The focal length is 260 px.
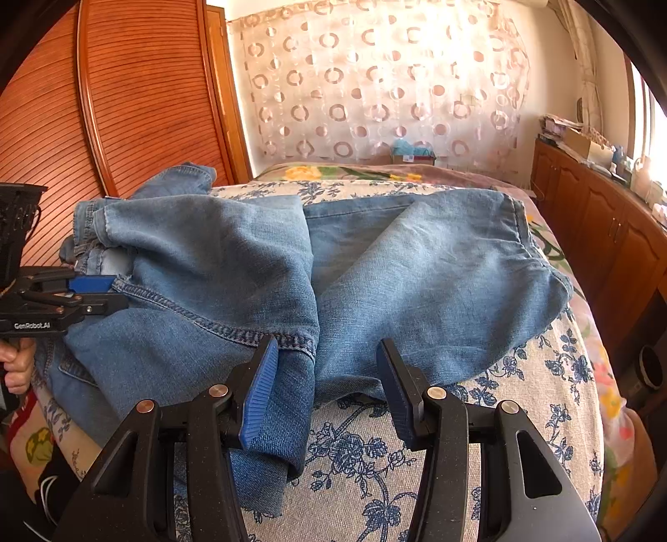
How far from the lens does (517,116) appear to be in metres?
1.215

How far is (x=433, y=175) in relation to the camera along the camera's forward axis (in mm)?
1127

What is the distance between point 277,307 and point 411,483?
0.122m

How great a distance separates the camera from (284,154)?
6.832ft

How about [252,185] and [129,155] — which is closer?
[252,185]

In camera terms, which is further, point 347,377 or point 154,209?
point 154,209

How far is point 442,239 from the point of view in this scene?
0.221 m

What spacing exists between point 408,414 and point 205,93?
4.786ft

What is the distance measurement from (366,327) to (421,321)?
39mm

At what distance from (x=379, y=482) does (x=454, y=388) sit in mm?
68

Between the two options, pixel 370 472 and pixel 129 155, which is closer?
pixel 370 472

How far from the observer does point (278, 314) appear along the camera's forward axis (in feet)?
0.471

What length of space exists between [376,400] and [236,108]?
8.024 ft

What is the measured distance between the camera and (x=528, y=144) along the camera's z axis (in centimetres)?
130.9

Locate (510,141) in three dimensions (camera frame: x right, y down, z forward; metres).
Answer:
(1.391, -1.019, 1.362)

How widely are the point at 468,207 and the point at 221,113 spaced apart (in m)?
1.370

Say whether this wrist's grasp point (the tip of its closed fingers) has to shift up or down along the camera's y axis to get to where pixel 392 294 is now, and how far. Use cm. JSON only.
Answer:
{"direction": "up", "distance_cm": 2.4}

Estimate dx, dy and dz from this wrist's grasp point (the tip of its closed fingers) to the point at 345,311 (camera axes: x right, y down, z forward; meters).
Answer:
(0.011, -0.015, 0.028)

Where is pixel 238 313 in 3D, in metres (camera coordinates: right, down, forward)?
(-0.055, 0.023, 0.154)

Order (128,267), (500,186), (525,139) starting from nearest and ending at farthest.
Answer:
(128,267) → (500,186) → (525,139)

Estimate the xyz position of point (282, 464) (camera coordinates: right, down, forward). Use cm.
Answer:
(-1.8, 7.9, 8.7)

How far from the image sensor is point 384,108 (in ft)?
5.255

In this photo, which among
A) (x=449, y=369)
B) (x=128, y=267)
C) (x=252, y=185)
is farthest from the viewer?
(x=252, y=185)

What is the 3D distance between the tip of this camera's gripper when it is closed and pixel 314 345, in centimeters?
0.8

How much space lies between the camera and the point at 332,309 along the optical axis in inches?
6.21

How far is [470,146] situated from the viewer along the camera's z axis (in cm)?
153.1

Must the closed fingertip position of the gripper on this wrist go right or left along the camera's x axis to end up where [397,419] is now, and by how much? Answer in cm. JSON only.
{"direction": "right", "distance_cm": 2.3}
